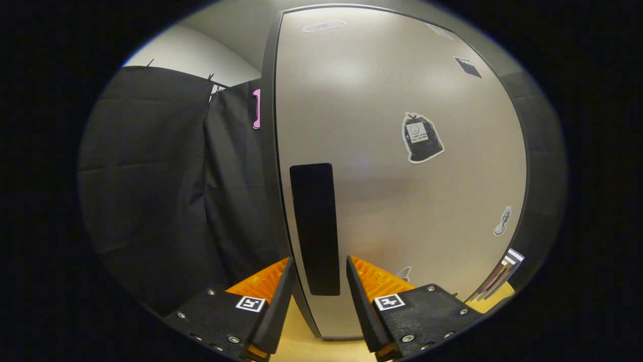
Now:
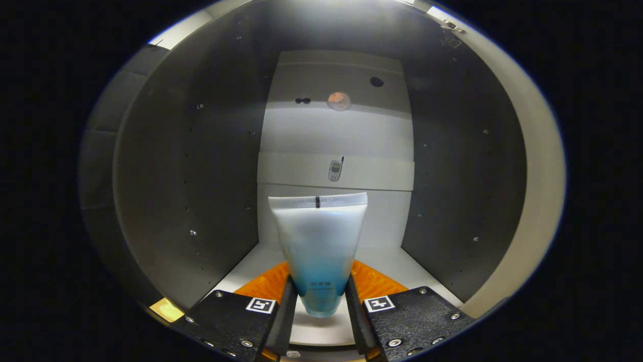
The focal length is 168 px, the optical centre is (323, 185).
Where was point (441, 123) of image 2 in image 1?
hidden
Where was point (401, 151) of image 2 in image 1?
hidden
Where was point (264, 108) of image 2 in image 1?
hidden
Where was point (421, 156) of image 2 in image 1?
hidden
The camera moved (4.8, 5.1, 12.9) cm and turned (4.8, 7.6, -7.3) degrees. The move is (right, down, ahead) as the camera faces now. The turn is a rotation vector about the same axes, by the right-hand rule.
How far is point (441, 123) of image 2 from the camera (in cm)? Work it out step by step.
In image 1: hidden, so can't triangulate
Depth ≈ 22.1 cm
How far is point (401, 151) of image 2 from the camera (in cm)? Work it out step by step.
In image 1: hidden, so can't triangulate
Depth ≈ 33.2 cm
